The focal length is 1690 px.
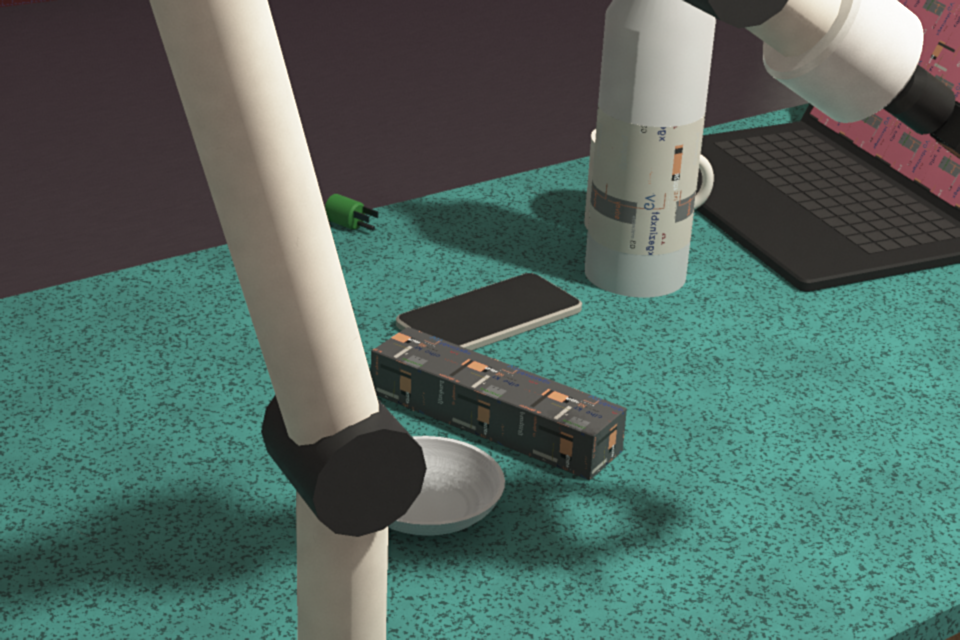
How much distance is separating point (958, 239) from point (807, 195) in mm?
149

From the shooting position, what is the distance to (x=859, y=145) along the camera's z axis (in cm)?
168.7

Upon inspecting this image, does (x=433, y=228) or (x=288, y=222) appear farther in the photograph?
(x=433, y=228)

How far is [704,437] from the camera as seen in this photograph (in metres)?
1.238

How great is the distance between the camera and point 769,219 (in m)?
1.547

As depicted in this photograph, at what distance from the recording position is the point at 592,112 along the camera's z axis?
12.292ft

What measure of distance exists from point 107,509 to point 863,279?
27.31 inches

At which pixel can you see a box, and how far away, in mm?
(499, 402), 1200 mm

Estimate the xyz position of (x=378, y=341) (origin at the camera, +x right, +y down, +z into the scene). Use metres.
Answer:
(-0.081, 0.017, 1.341)

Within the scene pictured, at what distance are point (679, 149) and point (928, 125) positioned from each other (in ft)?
1.465

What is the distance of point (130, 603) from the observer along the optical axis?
1042mm

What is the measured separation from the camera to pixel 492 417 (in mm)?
1210

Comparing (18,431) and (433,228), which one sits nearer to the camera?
(18,431)

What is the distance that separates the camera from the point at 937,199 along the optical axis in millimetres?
1588

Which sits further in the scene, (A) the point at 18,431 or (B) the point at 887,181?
(B) the point at 887,181

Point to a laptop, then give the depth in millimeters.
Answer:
[844,184], 1622 millimeters

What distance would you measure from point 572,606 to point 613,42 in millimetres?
493

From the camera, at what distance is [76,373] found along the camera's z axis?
50.33 inches

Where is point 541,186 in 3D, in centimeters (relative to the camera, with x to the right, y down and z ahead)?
(5.9, -12.8, 161.8)
